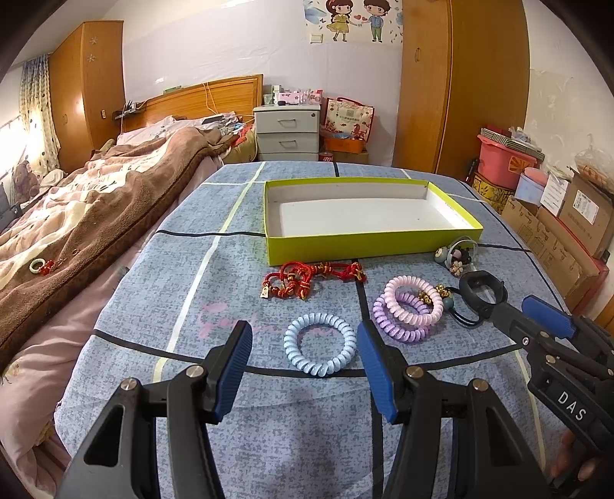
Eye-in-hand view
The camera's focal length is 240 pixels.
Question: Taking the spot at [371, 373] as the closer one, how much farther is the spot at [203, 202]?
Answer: 0.252 m

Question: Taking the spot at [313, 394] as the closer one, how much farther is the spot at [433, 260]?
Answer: 0.107 m

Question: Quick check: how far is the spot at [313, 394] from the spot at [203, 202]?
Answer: 0.321 m

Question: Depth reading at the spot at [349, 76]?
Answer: 1.323 m

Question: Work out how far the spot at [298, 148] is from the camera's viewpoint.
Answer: 1.328 m

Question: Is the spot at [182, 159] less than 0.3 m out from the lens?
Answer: nope

